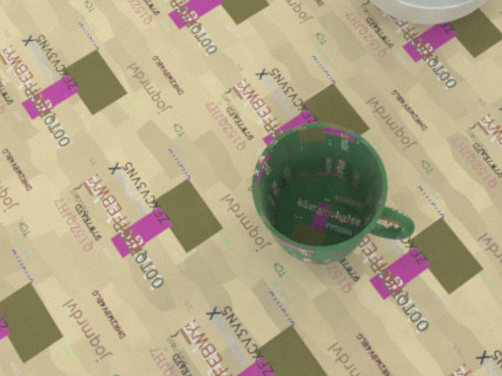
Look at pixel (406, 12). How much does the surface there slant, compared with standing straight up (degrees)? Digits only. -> 6
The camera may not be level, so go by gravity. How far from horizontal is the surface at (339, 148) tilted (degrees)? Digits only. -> 85
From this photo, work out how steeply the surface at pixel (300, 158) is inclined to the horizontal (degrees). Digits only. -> 84
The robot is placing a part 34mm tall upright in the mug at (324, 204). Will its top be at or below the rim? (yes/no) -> Yes.
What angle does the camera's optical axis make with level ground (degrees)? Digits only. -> 70
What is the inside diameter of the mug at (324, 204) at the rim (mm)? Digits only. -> 89
